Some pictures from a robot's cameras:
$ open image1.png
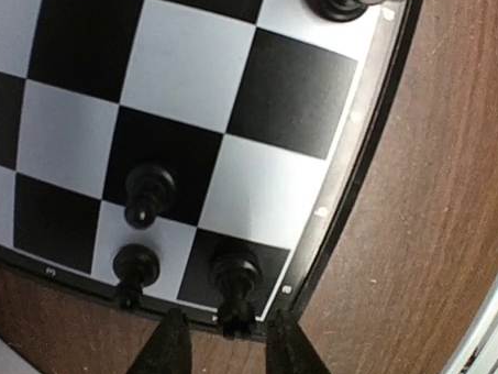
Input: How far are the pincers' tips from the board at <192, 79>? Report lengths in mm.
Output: ~69 millimetres.
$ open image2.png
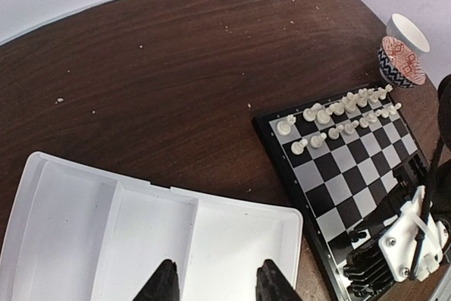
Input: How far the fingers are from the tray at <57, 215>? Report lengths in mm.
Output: ~222 millimetres.
